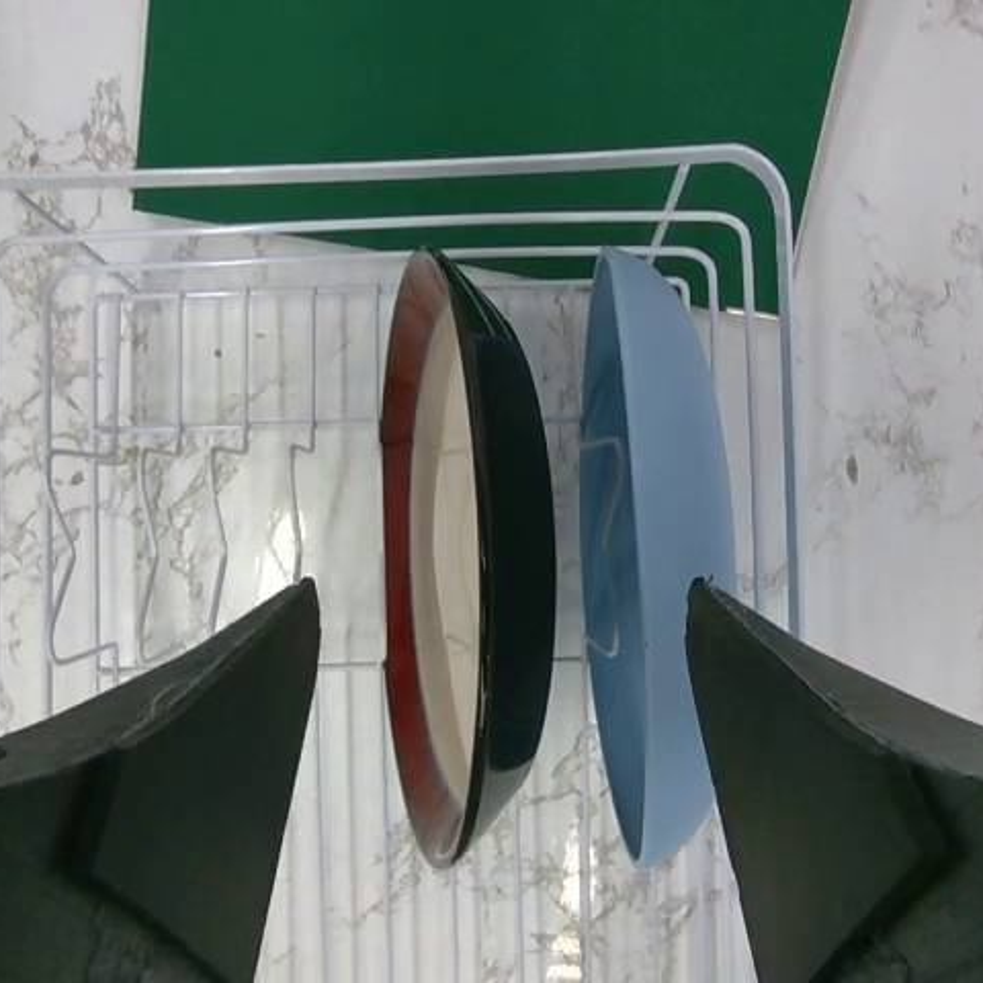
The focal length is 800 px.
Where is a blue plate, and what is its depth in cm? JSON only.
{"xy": [658, 496], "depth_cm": 18.6}
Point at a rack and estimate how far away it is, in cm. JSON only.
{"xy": [148, 451], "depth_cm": 38.7}
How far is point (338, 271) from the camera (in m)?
0.388
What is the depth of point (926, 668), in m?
0.376
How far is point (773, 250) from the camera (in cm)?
37.3
